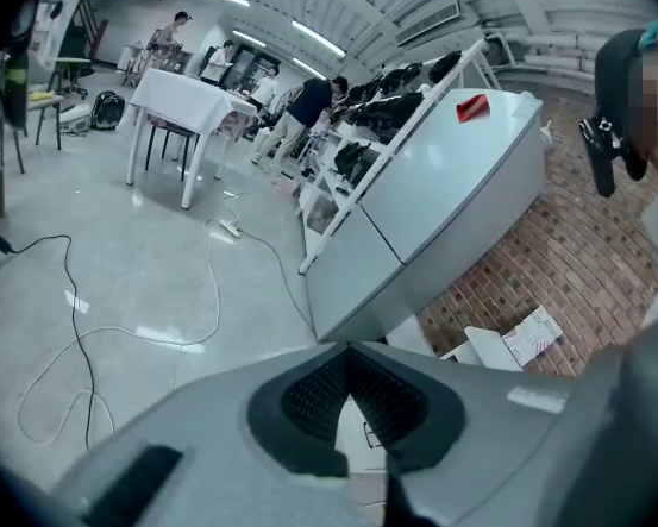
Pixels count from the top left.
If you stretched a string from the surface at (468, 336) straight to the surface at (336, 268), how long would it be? Close to 74.2cm.
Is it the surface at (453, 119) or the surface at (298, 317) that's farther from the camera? The surface at (298, 317) lies farther out.
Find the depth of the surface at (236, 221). Maybe 131.4cm.
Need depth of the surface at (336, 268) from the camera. Close to 103.1cm.
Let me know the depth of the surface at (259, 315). Looks like 93.1cm.
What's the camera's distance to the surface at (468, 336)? The camera is 39.0cm from the surface at (468, 336).
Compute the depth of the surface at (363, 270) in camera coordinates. The surface at (363, 270) sits about 83.7cm away.
